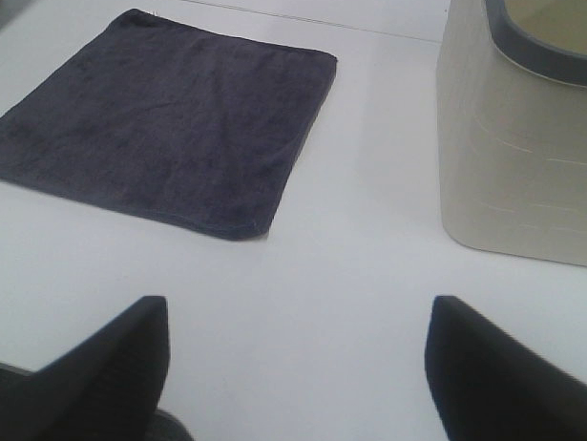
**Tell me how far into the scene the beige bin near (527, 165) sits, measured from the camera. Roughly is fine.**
Approx. 34 cm.

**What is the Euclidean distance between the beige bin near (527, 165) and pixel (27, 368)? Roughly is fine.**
Approx. 40 cm.

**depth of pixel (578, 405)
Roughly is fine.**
Approx. 7 cm.

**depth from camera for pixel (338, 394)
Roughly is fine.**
Approx. 36 cm.

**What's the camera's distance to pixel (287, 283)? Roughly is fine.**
Approx. 42 cm.

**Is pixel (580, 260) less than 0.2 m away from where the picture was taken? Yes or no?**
No.

